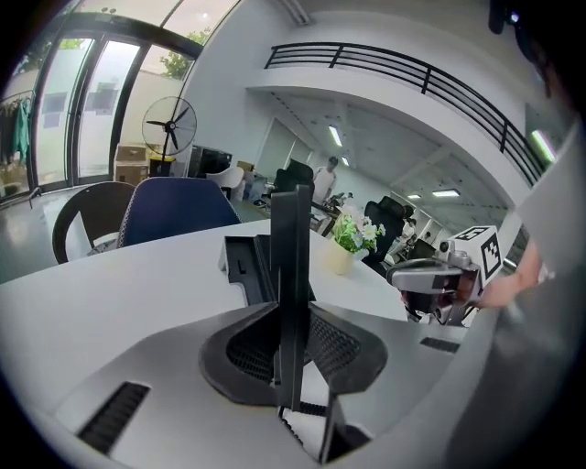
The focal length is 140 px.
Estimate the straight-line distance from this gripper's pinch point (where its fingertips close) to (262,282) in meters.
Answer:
0.074

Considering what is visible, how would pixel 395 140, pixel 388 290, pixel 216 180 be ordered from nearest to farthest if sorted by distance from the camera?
pixel 388 290
pixel 216 180
pixel 395 140

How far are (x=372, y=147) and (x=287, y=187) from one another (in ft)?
11.167

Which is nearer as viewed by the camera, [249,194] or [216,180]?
[216,180]

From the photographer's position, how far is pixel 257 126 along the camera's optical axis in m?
2.933

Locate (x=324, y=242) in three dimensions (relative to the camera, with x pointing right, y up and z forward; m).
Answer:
(0.148, -0.033, 0.557)

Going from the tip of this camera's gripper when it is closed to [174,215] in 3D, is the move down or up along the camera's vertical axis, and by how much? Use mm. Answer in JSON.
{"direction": "up", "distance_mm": 108}

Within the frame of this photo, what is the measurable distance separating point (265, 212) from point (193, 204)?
9.058ft

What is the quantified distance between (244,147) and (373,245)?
12.186 feet

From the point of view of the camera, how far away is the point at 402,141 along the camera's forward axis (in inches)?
79.31

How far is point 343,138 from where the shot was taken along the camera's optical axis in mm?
3411

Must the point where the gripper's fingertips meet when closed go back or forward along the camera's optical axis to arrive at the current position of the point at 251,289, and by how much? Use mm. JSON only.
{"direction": "forward", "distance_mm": 56}

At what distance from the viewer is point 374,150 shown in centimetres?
306.8

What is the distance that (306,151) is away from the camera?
5.016 m

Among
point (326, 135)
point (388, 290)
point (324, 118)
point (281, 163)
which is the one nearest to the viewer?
point (388, 290)

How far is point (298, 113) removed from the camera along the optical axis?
3147 millimetres

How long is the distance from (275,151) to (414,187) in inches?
176.89

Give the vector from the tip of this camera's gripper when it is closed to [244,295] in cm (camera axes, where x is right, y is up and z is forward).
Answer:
(-6.4, -2.5, 5.3)

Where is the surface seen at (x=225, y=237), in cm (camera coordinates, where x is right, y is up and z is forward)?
(-8.6, -0.5, 17.9)

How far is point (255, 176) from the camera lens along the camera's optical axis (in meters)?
3.176

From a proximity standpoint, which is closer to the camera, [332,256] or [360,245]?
[360,245]

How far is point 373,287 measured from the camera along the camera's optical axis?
386mm

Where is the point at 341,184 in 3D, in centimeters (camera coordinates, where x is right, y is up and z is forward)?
(196.2, 183.5, 474.0)

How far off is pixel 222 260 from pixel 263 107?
13.278 ft

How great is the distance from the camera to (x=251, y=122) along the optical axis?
106.65 inches

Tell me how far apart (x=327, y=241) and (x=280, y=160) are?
4.530 meters
